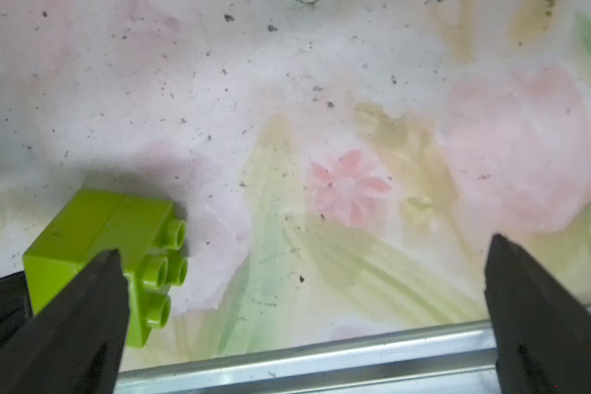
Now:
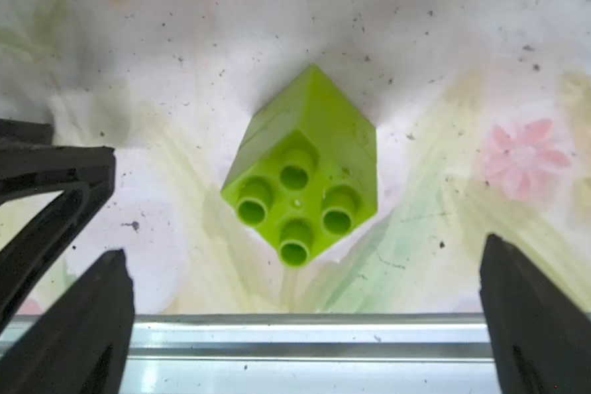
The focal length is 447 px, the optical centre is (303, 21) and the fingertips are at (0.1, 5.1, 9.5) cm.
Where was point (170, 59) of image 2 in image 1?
[21, 148]
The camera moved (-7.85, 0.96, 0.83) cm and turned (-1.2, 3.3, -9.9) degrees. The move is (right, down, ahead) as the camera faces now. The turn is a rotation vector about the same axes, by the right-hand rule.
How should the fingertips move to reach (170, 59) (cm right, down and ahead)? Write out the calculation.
Same point in image 1: (21, 148)
Lens distortion: small
With the camera's turn undone = (21, 148) rotated by (1.2, -3.3, 9.9) degrees = (-33, 89)
Parallax in x = -33 - 170 = -203 px
Pixels from centre = -33 - 303 = -336 px
Depth = (focal length × move right - pixels from centre × move ahead) / parallax = (447 × (-7.85) - (-336) × 0.83) / (-203) = (-3508.95 - (-278.88)) / (-203) = -3230.07 / (-203) = 15.9 cm
Right of the camera ≈ -4.7 cm
Down from the camera ≈ 1.2 cm
Offset = (right, down, depth) - fingertips = (-4.7, 1.2, 15.9) - (0.1, 5.1, 9.5) = (-4.8, -3.9, 6.4) cm
Would the fingertips close on that exact spot? no
